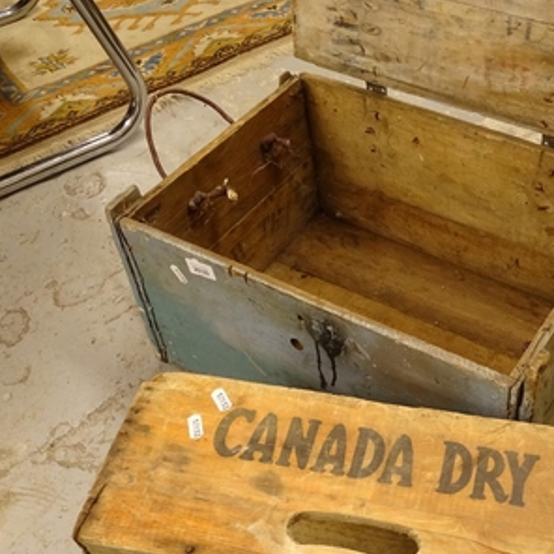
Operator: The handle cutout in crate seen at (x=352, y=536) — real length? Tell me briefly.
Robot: Around 0.4 feet, longest side.
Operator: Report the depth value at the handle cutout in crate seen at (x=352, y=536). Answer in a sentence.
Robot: Its depth is about 4.3 feet.
